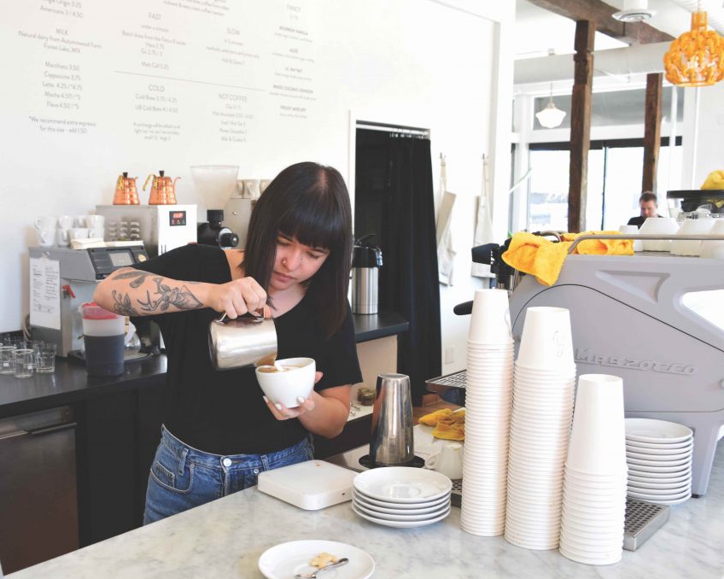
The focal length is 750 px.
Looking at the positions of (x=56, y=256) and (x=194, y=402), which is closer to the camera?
(x=194, y=402)

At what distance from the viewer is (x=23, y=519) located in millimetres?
2308

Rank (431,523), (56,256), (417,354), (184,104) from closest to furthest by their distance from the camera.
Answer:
(431,523) → (56,256) → (184,104) → (417,354)

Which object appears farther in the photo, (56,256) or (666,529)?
(56,256)

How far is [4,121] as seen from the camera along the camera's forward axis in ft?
9.38

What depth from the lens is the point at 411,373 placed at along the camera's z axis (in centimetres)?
498

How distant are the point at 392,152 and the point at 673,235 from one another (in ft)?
11.3

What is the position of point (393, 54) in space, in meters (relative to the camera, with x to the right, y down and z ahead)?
(0.19, -1.46, 4.67)

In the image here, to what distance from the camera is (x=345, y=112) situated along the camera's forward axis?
437 centimetres

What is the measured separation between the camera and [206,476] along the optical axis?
1608 mm

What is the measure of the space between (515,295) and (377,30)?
128 inches

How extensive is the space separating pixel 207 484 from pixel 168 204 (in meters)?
1.67

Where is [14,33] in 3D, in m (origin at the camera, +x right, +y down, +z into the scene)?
(-1.32, -0.97, 2.85)

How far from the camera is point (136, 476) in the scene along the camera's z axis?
8.53ft

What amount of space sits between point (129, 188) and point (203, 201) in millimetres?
503

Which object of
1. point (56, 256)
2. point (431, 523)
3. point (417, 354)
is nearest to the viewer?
point (431, 523)

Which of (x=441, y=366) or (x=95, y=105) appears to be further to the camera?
(x=441, y=366)

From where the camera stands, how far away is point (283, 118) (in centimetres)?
397

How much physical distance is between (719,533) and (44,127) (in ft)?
8.95

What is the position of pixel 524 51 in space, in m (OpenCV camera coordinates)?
(2.16, -3.15, 9.98)

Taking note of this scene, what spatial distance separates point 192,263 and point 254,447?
1.41 feet

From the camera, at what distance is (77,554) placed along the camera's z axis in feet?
3.84

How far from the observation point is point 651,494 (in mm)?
1410
